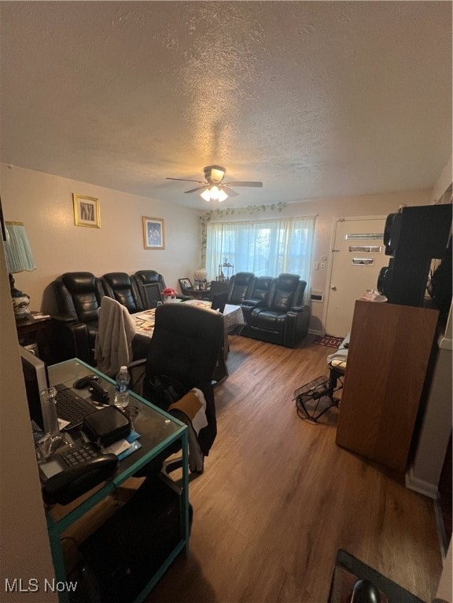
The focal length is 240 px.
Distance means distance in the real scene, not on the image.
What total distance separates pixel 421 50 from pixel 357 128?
2.30ft

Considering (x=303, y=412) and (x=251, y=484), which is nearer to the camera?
(x=251, y=484)

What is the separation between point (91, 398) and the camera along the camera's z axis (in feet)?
4.18

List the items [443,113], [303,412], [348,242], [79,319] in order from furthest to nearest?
[348,242] → [79,319] → [303,412] → [443,113]

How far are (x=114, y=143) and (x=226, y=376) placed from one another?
8.76 ft

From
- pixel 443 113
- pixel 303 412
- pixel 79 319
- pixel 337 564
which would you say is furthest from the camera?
pixel 79 319

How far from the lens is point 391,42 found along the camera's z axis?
41.2 inches

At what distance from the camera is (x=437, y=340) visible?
1564 millimetres

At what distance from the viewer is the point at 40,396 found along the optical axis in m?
0.87

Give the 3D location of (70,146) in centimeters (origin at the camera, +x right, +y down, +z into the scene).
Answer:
(-147, -146, 224)

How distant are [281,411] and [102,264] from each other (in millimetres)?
3420

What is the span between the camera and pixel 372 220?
365 centimetres

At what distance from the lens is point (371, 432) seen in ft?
5.70

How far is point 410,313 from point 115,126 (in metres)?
2.53

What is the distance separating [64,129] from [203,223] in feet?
12.1

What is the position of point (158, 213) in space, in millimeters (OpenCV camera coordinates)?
(-1314, -1694, 4605)

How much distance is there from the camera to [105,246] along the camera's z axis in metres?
3.87

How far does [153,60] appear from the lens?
1.20 meters

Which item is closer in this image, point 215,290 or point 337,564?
point 337,564

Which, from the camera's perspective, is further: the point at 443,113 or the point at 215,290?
the point at 215,290

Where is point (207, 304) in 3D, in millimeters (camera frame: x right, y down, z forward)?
(-263, 38, 3258)

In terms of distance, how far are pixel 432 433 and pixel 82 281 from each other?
159 inches

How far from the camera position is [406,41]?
40.9 inches
